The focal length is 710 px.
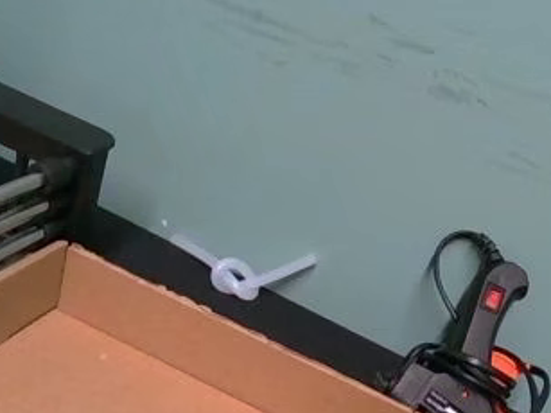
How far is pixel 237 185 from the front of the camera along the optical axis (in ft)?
1.478

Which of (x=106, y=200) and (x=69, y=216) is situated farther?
(x=106, y=200)

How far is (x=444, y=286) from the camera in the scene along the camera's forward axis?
0.408 m

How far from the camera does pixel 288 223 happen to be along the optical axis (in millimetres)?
442

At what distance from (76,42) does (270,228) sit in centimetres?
16.8

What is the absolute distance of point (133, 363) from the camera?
362 mm

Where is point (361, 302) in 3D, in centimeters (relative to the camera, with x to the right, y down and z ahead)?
(5.4, 6.0, 43.6)

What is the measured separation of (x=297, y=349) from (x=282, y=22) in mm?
186

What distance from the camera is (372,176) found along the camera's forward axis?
0.409 m

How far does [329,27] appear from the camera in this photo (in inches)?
15.59

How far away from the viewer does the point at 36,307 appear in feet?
1.204

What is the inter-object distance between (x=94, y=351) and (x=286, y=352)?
0.097 meters

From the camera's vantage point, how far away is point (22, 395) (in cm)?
32.4

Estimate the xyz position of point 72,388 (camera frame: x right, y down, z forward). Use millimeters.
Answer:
(-92, 84, 335)

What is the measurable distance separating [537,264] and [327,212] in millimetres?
128

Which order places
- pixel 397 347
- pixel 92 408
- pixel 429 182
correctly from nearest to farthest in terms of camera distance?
1. pixel 92 408
2. pixel 429 182
3. pixel 397 347

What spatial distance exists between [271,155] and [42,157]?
0.422 ft

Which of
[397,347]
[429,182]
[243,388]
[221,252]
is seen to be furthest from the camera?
[221,252]

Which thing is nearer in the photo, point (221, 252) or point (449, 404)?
point (449, 404)

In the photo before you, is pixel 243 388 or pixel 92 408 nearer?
pixel 92 408

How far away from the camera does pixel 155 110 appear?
46.2 centimetres

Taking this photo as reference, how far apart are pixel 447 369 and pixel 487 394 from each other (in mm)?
24

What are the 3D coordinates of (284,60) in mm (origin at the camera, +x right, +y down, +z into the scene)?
(6, -83, 413)
